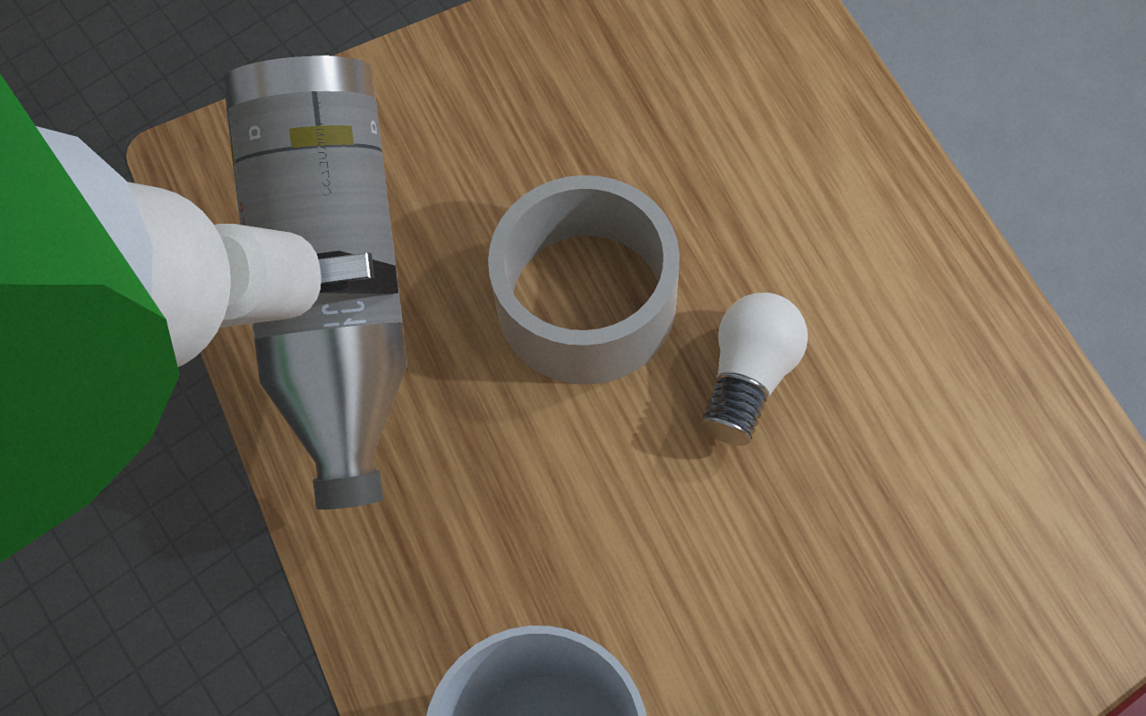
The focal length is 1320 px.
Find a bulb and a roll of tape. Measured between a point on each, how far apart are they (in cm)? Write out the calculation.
Bulb: at (752, 362), depth ≈ 61.7 cm
Roll of tape: at (577, 218), depth ≈ 67.0 cm
Difference across the image ≈ 11.0 cm
Depth difference = 67.0 − 61.7 = 5.3 cm
Total distance = √(difference across the image² + depth difference²) = √(11.0² + 5.3²) = 12.2 cm
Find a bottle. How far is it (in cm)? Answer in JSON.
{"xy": [334, 204], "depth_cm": 56.1}
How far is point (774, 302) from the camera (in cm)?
62.4
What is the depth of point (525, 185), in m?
0.701
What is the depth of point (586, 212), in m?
0.665
